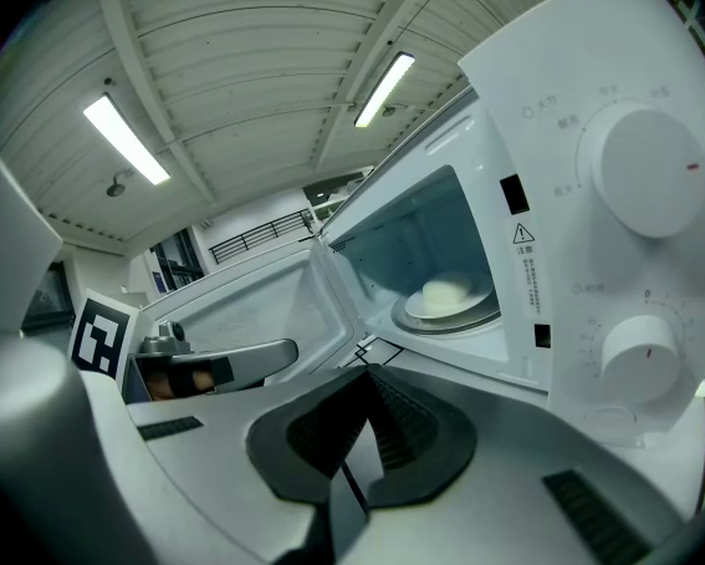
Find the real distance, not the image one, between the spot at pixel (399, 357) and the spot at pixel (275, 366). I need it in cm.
Around 22.0 centimeters.
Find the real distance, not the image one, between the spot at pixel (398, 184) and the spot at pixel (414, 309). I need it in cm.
Around 20.0 centimeters.
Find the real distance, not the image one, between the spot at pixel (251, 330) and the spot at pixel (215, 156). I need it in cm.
Around 278.5 centimeters.
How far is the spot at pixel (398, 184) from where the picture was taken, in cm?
The depth is 15.1 centimeters.
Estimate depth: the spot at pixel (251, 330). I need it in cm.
Estimated at 27.9 centimeters.
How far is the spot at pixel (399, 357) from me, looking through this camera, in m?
Roughly 0.305 meters.
